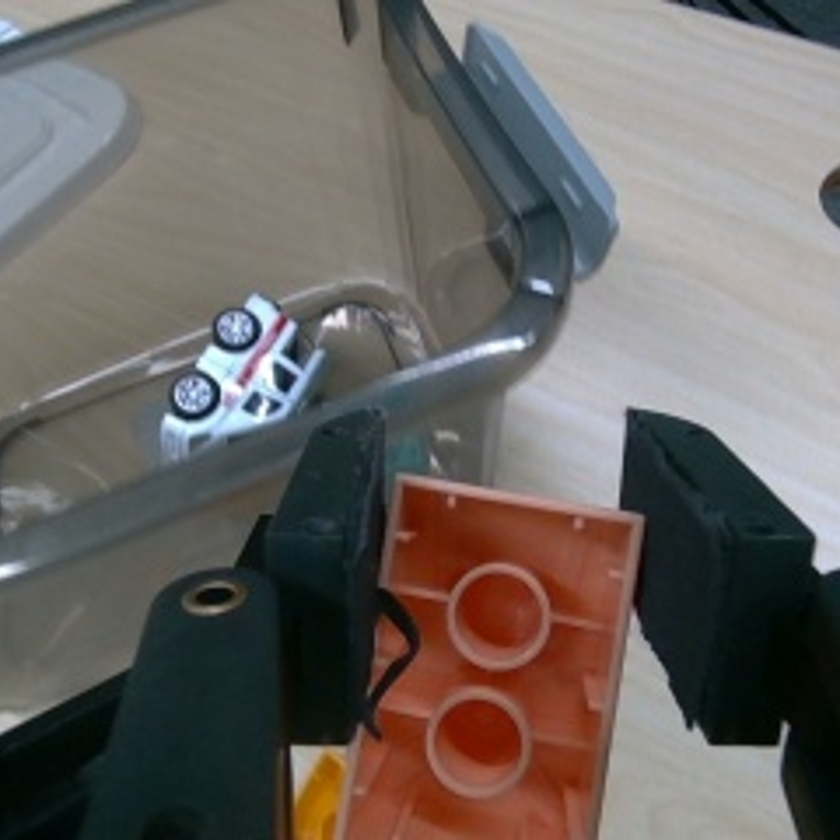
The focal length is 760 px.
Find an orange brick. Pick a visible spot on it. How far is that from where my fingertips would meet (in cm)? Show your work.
Where the fingertips would meet: pixel (499, 463), depth ≈ 11.2 cm
Orange brick: pixel (495, 666), depth ≈ 9.1 cm
Forward = object depth − fingertip depth = 9.1 − 11.2 = -2.1 cm
Right of the fingertips ≈ -0.2 cm
Down from the fingertips ≈ 2.3 cm
Straight-line distance = √(forward² + right² + down²) = √((-2.1)² + (-0.2)² + 2.3²) = 3.1 cm
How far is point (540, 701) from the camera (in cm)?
9.1
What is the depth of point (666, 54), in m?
0.378
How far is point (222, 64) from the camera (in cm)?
24.2
